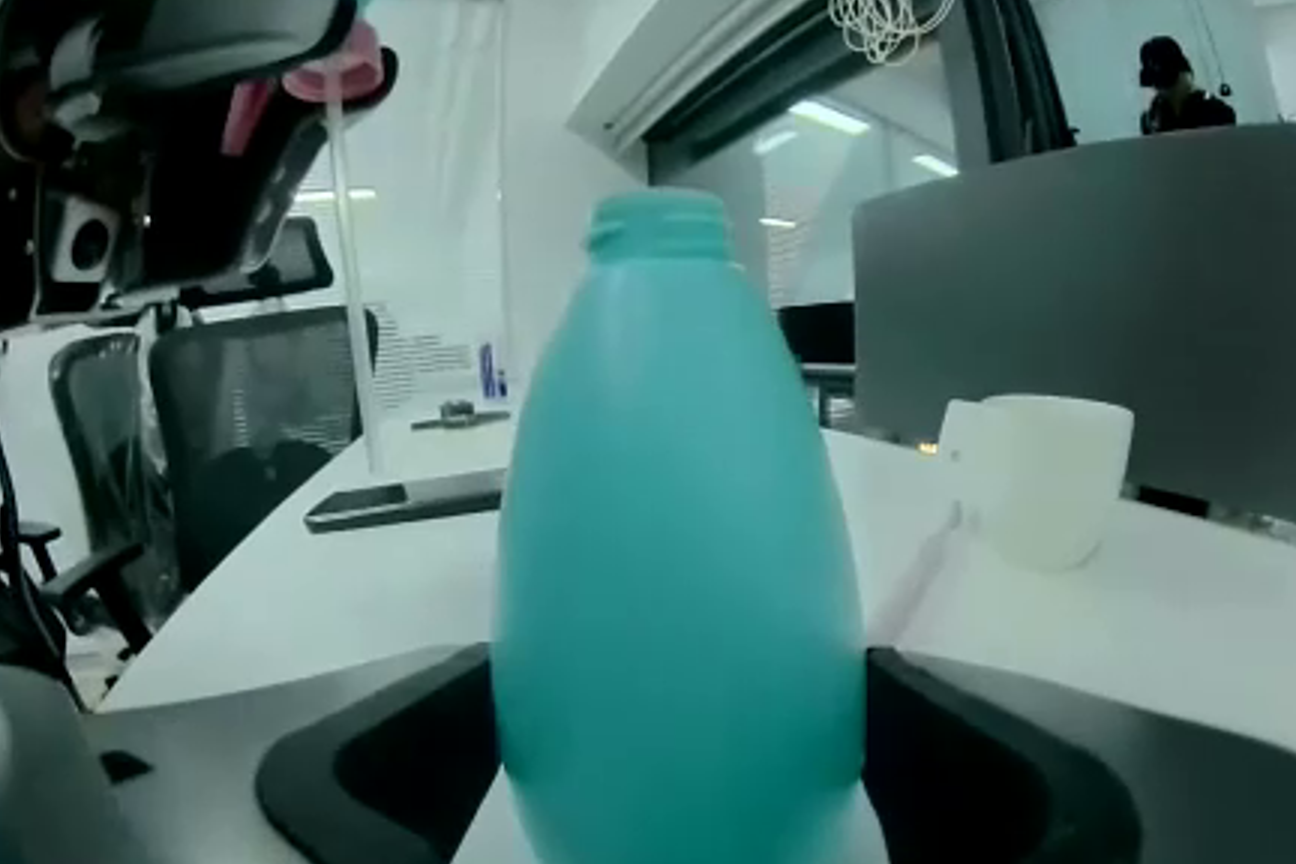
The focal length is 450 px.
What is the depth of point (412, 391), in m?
1.448
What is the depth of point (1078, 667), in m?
0.123
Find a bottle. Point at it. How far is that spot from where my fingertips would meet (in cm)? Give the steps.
Where the fingertips would meet: at (651, 641), depth ≈ 10.7 cm
Bottle: at (679, 610), depth ≈ 5.9 cm
Ahead = object depth - fingertip depth = 5.9 - 10.7 = -4.8 cm
Right of the fingertips ≈ 0.7 cm
Down from the fingertips ≈ -2.8 cm
Total distance = sqrt(ahead^2 + right^2 + down^2) = sqrt((-4.8)^2 + 0.7^2 + (-2.8)^2) = 5.6 cm
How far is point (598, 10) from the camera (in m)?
1.189
